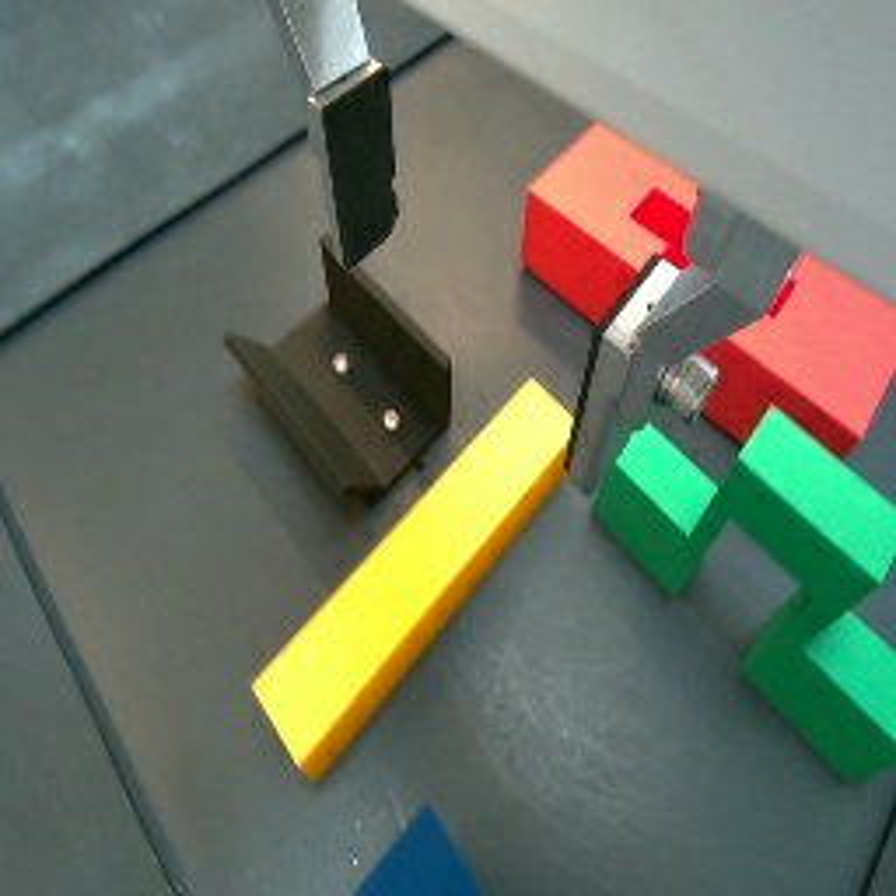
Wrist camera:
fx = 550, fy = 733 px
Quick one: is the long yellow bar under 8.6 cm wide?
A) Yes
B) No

A)

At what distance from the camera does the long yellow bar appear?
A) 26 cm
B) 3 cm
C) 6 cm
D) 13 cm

A)

